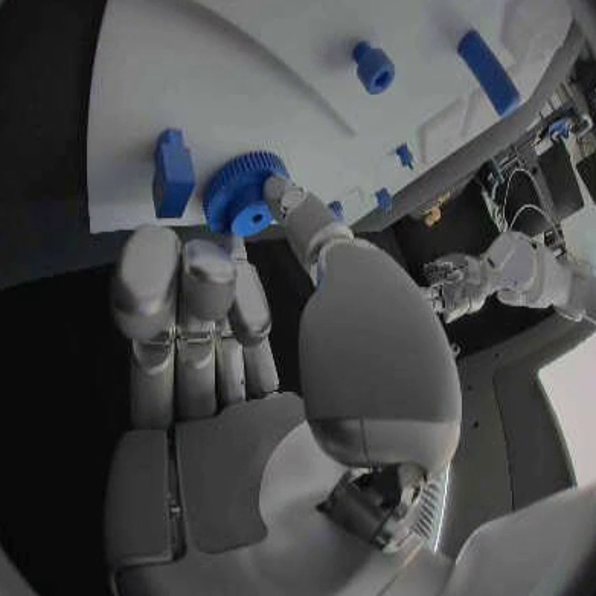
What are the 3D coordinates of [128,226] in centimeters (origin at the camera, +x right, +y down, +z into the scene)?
(-10.5, -3.4, 9.7)

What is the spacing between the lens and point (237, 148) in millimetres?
95

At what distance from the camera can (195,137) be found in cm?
7.4

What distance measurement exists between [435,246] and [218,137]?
9.601 feet

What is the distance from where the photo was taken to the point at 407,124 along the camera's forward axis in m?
0.14

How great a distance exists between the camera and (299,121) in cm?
9.6

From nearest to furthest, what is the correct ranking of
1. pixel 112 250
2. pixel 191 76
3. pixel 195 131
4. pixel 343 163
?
1. pixel 191 76
2. pixel 195 131
3. pixel 112 250
4. pixel 343 163

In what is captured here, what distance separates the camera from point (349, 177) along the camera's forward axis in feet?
0.63

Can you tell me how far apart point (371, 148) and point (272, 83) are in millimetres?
119

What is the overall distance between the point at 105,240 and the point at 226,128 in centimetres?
10.5

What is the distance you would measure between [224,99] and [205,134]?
18 millimetres

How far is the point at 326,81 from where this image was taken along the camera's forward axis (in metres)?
0.07

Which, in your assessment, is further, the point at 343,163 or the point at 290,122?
the point at 343,163

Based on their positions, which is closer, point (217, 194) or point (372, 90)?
point (372, 90)

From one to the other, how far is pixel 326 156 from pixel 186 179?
0.366 ft

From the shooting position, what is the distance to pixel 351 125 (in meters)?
0.10

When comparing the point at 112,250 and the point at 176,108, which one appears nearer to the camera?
the point at 176,108

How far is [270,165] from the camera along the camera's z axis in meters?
0.12

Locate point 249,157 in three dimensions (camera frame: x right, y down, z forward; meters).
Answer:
(-0.028, -0.065, 0.105)

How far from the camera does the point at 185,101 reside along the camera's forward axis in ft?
0.18

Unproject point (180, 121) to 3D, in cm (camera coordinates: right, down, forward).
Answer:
(-4.8, -5.8, 6.3)

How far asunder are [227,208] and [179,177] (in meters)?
0.07

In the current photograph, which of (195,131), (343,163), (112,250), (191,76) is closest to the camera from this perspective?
(191,76)
